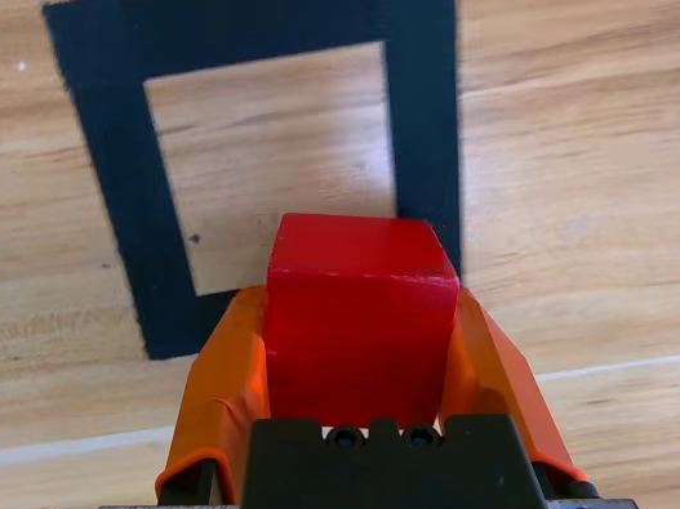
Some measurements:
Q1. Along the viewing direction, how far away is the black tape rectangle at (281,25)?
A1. 13 cm.

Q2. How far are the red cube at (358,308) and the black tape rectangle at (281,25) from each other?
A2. 8 cm.

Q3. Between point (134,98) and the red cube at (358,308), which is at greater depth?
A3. Point (134,98).

